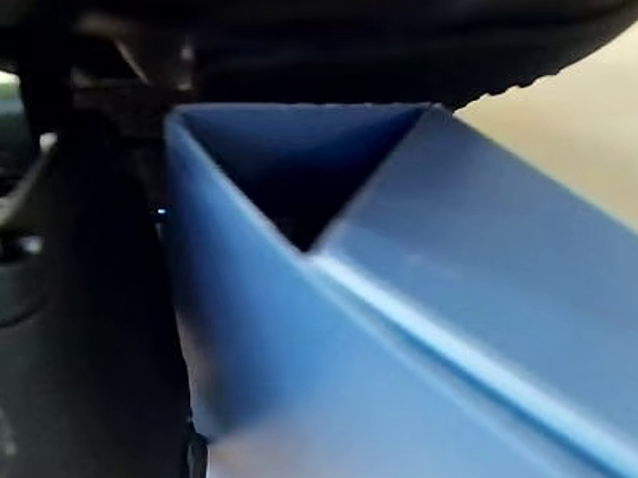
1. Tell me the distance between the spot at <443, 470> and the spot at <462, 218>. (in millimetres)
34
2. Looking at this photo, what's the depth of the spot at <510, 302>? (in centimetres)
6.0
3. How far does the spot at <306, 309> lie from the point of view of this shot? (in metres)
0.055
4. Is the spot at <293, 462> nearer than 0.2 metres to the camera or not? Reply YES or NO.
YES
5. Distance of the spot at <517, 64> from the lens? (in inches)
2.5
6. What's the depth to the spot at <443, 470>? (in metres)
0.066
